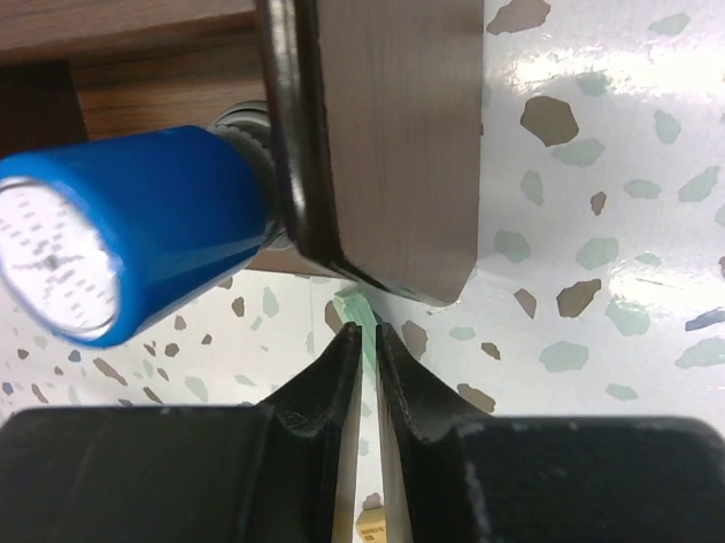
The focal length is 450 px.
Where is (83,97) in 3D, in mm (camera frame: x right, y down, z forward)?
(-79, -49, 129)

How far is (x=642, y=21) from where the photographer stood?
5.73 inches

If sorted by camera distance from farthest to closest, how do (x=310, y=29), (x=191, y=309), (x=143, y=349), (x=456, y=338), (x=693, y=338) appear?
(x=143, y=349) > (x=191, y=309) > (x=456, y=338) > (x=693, y=338) > (x=310, y=29)

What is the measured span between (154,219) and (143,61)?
8.2 cm

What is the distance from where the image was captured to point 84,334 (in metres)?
0.062

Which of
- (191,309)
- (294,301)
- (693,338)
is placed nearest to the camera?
(693,338)

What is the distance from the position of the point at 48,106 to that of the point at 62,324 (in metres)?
0.090

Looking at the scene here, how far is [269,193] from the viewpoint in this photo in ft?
0.259

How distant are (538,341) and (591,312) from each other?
2.5cm

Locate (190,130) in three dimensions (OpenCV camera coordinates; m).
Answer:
(-0.028, -0.023, 0.074)

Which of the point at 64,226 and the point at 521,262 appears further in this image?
the point at 521,262

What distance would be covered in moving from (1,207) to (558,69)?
0.166 meters

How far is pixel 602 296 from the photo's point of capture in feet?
0.579

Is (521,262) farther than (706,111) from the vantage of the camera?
Yes

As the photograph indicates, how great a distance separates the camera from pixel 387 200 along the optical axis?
81 mm

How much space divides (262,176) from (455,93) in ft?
0.244

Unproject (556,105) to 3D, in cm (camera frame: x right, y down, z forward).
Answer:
(7.0, -6.0, 16.2)

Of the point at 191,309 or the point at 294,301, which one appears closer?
the point at 294,301

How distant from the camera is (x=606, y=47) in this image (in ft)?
0.496

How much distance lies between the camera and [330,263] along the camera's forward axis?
0.066 meters

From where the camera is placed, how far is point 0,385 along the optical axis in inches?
15.00

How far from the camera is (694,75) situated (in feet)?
0.474

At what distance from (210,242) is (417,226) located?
0.050m
